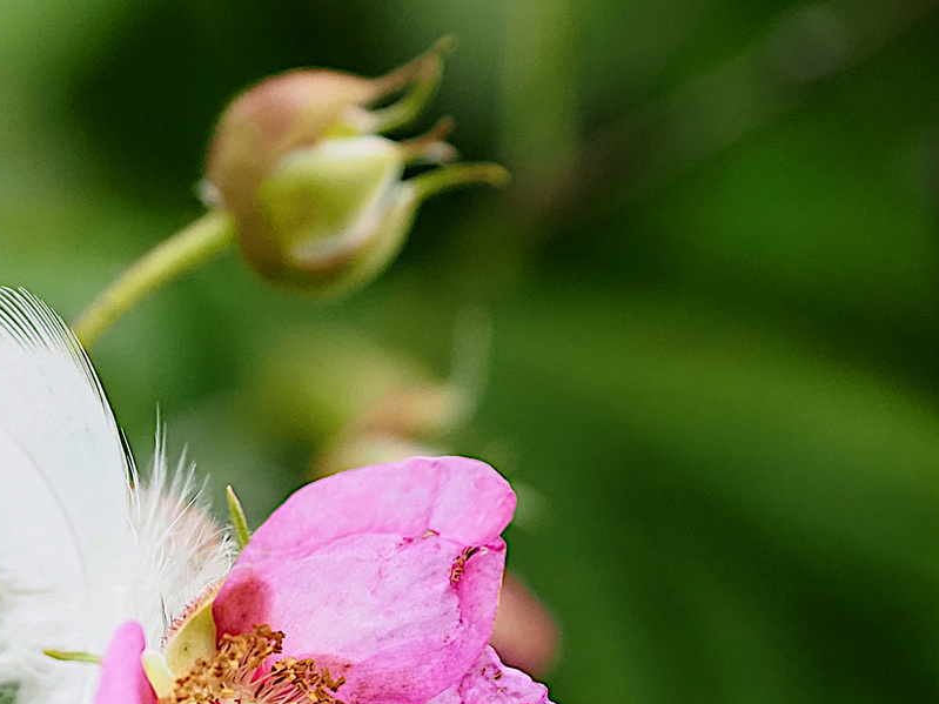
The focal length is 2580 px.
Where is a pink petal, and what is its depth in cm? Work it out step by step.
Location: (379, 580)
Edges: (219, 630), (514, 508)
Size in pixels = sqrt((514 - 219)^2 + (630 - 508)^2) = 319 px
Real size ≈ 2.3 cm
Depth = focal length * real size / size in pixels = 2580 * 2.3 / 319 = 18.6 cm
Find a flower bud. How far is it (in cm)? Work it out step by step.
Location: (330, 172)
Edges: (233, 219), (445, 120)
Size in pixels = sqrt((445 - 233)^2 + (219 - 120)^2) = 234 px
Real size ≈ 2.0 cm
Depth = focal length * real size / size in pixels = 2580 * 2.0 / 234 = 22.1 cm
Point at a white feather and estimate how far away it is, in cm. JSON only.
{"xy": [26, 592], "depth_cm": 18.0}
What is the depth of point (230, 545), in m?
0.186
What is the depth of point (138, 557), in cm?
18.1
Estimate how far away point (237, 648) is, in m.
0.188
